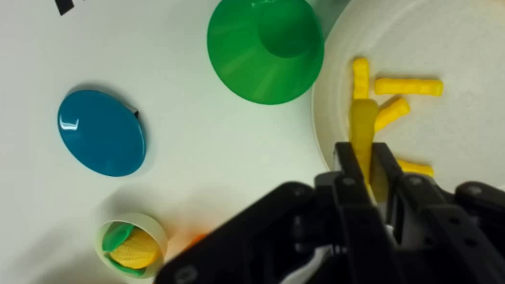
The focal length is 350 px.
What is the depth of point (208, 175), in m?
0.37
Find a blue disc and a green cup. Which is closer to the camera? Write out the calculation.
Blue disc: at (100, 129), depth ≈ 36.5 cm
Green cup: at (265, 41), depth ≈ 30.3 cm
Depths: 30.3 < 36.5
Closer to the camera: green cup
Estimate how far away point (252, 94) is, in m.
0.25
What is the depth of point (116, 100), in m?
0.35
